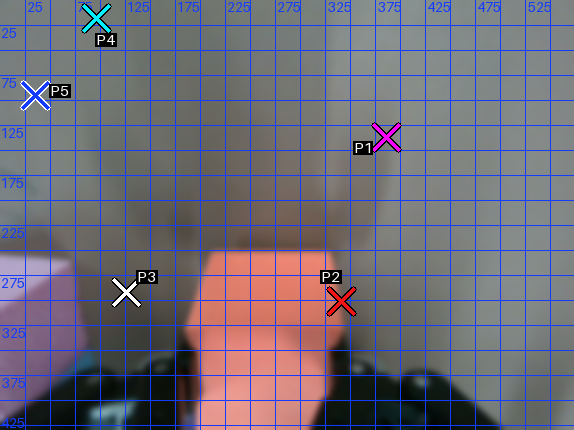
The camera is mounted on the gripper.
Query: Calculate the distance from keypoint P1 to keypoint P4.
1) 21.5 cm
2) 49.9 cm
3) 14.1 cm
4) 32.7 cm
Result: 3
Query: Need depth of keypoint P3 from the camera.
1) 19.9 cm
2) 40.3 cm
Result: 1
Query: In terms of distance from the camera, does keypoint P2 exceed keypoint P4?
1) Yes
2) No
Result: 1
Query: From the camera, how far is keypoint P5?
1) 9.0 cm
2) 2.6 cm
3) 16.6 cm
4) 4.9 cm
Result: 3
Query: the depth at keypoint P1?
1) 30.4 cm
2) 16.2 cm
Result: 2
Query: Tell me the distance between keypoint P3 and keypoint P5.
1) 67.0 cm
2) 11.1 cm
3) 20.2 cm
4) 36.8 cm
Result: 2
